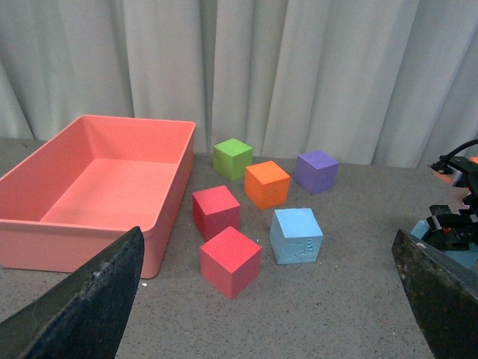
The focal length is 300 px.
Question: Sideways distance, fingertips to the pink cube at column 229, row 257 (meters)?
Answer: left 0.021 m

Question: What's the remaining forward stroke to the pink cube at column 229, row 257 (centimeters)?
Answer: 20.4 cm

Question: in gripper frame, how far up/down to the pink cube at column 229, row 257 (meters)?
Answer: down 0.205 m

